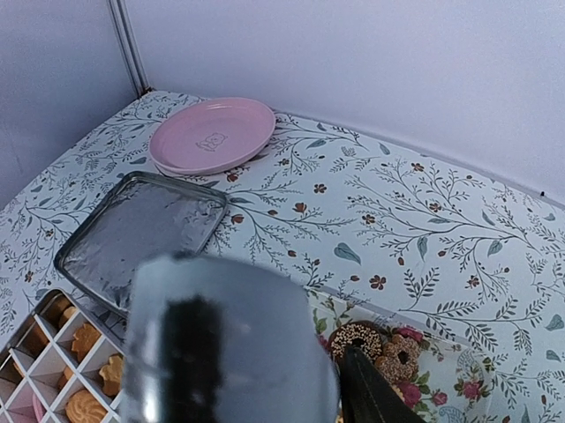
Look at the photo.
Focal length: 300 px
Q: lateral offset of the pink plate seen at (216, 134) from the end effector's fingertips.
10.6 cm to the left

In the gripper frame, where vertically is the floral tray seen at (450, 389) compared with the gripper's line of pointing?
13.5 cm down

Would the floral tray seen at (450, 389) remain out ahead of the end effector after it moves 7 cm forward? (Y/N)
N

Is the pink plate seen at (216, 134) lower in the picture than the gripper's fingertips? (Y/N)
N

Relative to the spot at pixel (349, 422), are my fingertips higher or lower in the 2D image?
higher

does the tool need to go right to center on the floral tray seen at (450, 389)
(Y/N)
Y

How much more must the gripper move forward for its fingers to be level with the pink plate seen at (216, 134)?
40.7 cm

